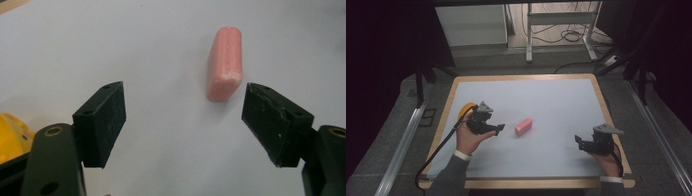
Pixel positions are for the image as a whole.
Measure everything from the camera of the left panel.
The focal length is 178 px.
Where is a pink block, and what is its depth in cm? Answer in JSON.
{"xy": [224, 63], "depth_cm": 18.4}
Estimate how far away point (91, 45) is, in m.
0.26
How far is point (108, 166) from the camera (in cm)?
19.2
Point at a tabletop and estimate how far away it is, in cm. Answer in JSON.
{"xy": [163, 37], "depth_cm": 26.6}
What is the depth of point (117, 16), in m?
0.28
